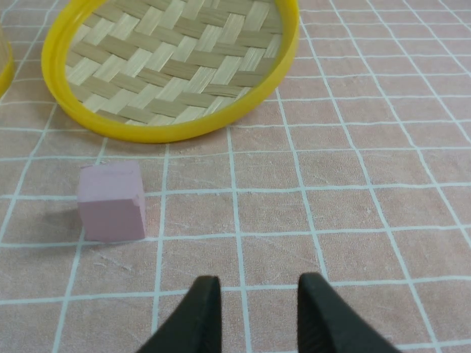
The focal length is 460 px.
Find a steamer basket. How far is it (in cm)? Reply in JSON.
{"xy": [161, 67], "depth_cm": 41.0}
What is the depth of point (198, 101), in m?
0.364
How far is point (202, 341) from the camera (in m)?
0.084
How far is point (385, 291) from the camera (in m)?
0.255
